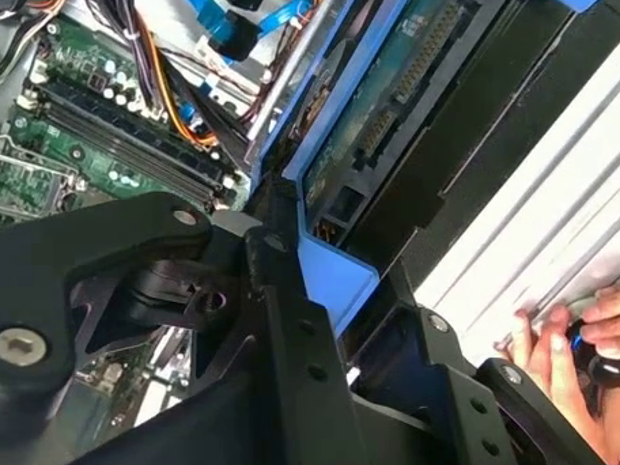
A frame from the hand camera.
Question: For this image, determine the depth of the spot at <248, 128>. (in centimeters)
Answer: Roughly 32.9 centimeters

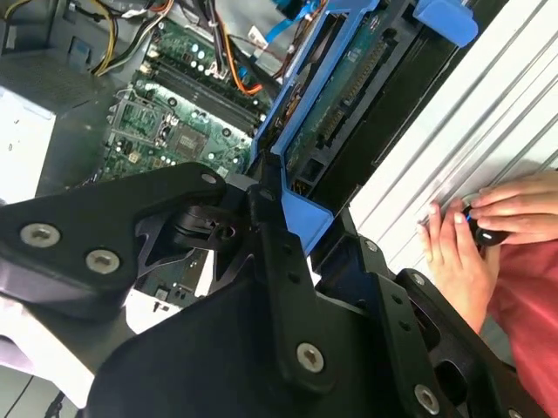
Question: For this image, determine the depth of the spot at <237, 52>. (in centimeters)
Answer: Roughly 34.9 centimeters

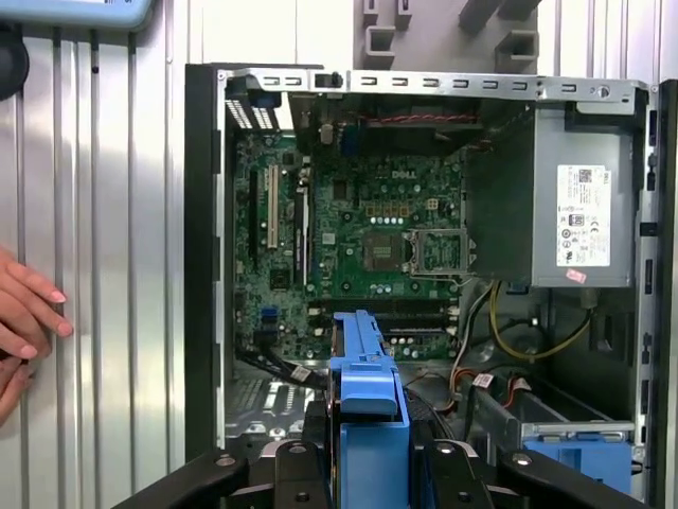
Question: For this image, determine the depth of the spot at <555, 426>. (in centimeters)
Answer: Roughly 31.5 centimeters

